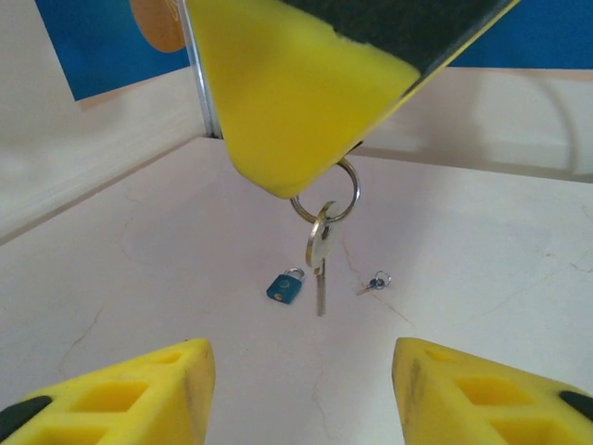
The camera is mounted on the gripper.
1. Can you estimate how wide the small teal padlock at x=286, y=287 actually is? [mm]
26 millimetres.
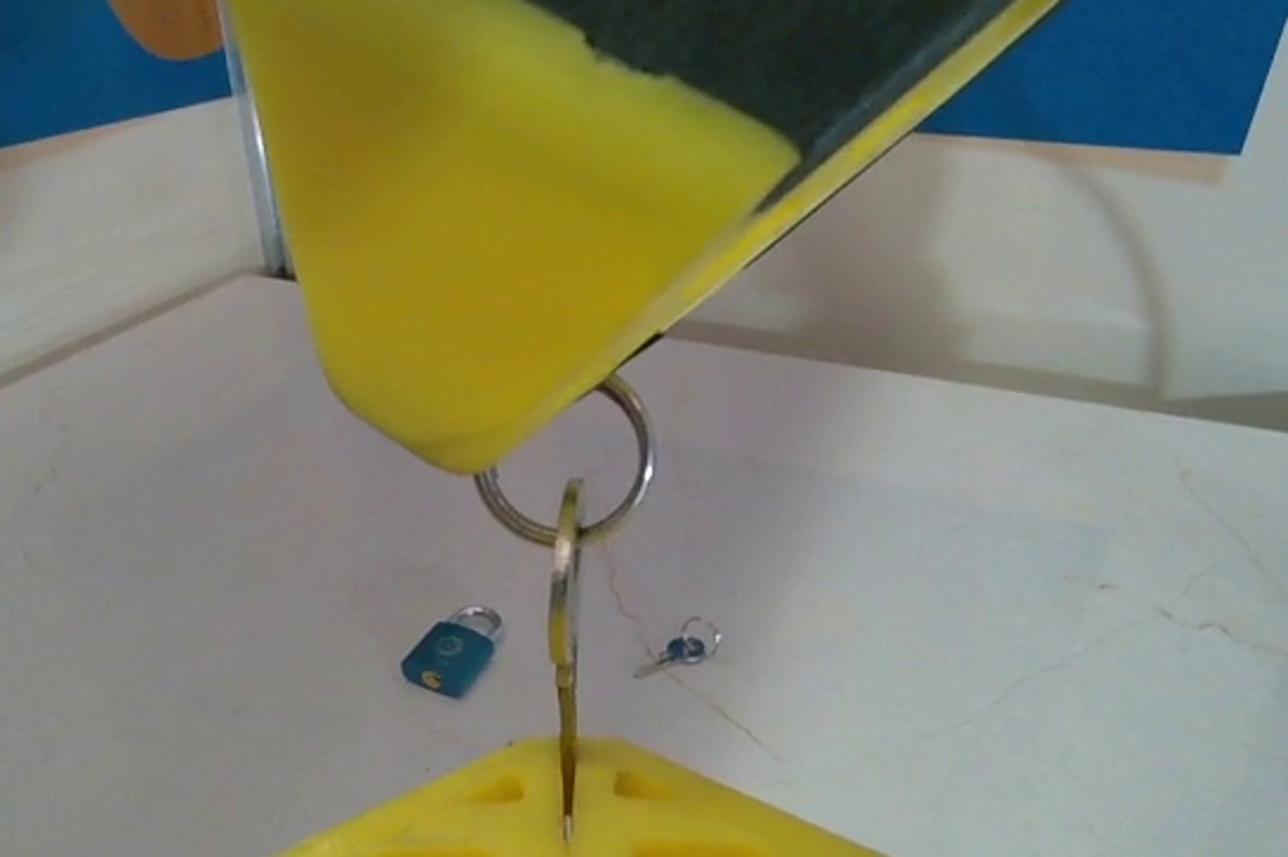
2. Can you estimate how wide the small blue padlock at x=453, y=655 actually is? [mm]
25 millimetres.
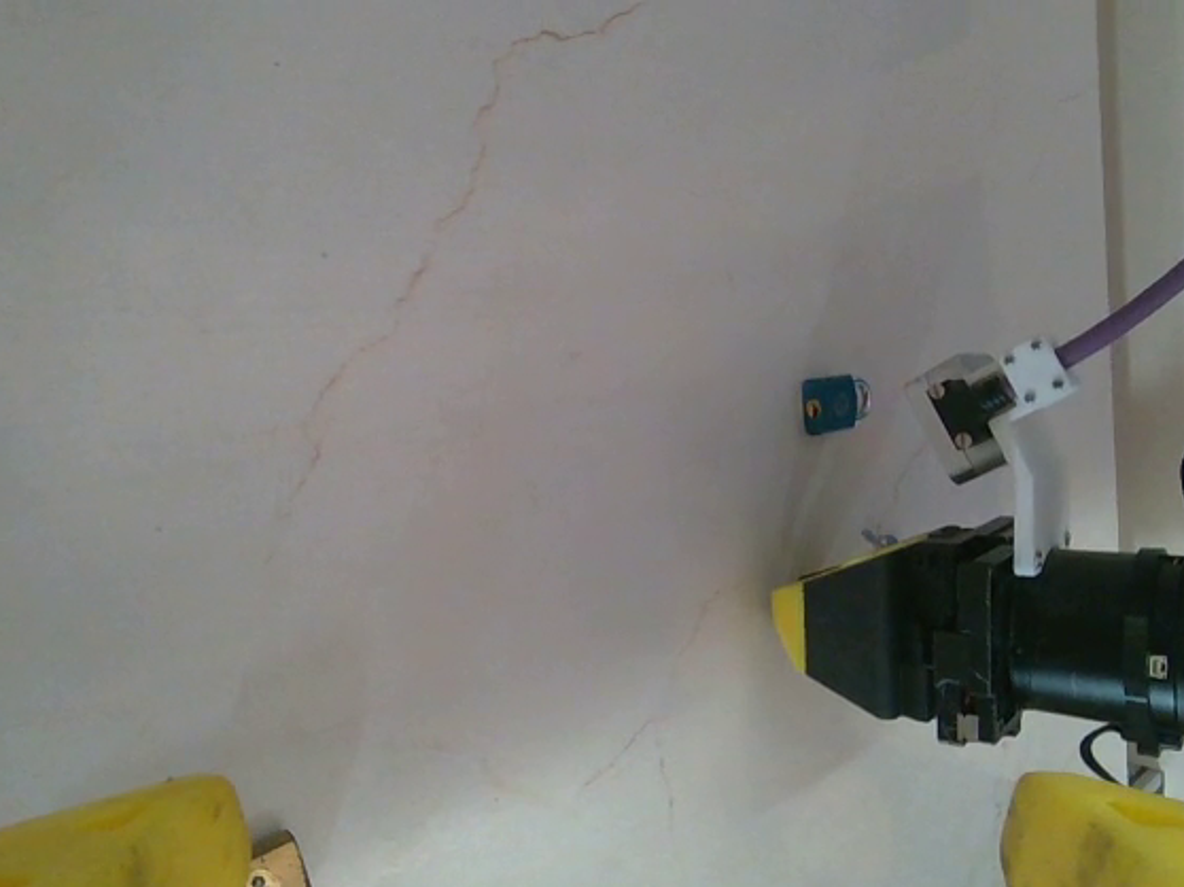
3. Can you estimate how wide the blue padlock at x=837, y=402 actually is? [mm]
24 millimetres.
